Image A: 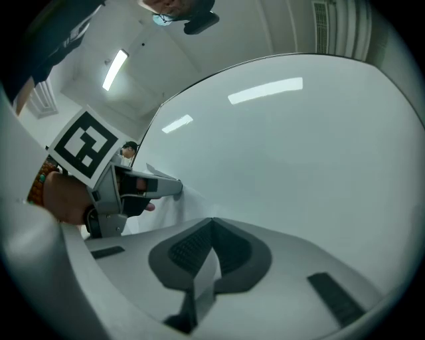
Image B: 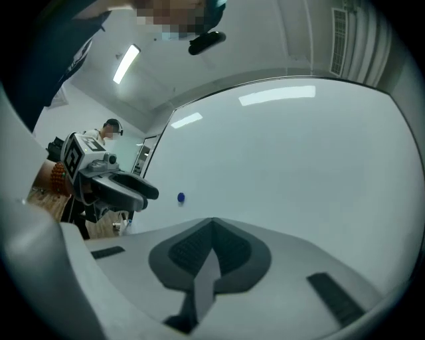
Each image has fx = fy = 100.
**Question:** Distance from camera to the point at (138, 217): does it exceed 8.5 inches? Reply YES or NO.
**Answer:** YES

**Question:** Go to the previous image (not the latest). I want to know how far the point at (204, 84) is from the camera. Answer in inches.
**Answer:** 14.4

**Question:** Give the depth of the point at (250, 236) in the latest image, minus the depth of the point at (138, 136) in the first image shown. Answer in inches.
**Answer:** -105.9

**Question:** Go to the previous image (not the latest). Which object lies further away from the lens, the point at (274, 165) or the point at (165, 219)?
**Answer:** point at (165, 219)

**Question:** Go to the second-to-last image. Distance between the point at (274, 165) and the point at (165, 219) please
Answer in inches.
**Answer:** 8.9

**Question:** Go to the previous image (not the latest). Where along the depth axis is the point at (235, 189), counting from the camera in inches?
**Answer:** 5.6

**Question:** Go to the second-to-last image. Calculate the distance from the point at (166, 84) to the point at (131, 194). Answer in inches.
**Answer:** 98.6

